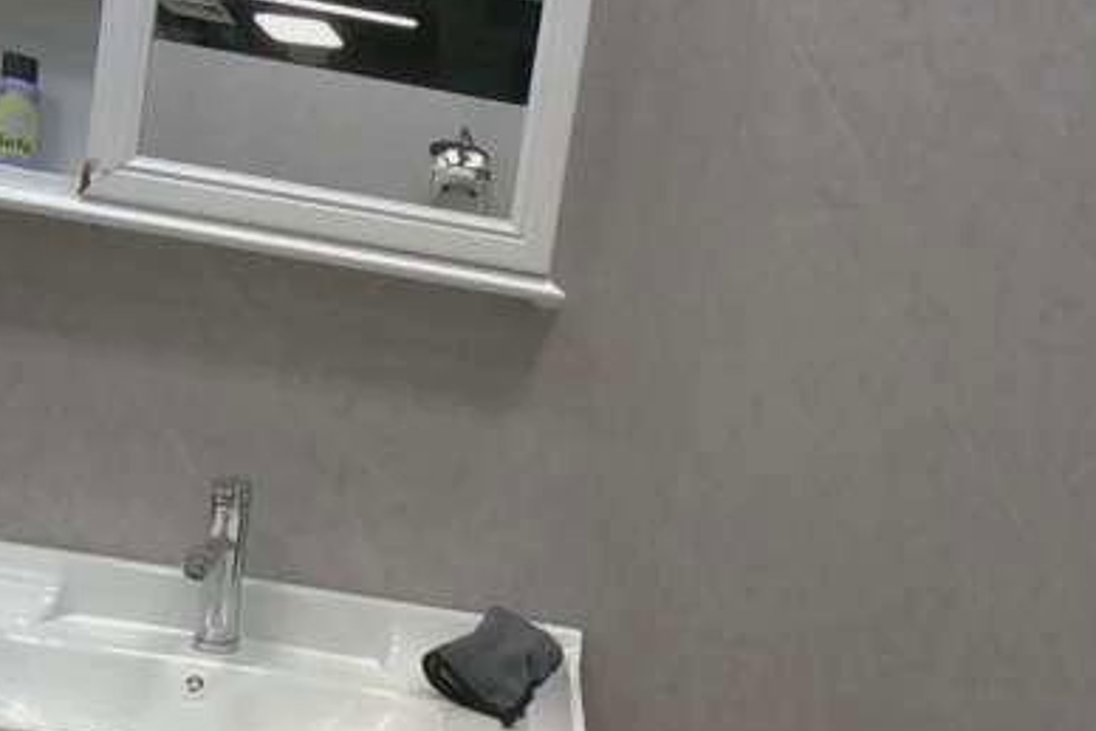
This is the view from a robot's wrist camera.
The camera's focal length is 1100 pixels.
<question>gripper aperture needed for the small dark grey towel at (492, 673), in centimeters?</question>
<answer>around 8.7 cm</answer>
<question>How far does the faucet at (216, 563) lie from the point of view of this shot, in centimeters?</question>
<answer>around 107.2 cm</answer>
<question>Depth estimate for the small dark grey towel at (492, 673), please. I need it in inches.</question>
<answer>around 42.5 in</answer>
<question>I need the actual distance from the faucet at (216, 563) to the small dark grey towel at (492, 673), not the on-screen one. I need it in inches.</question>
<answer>around 11.5 in</answer>
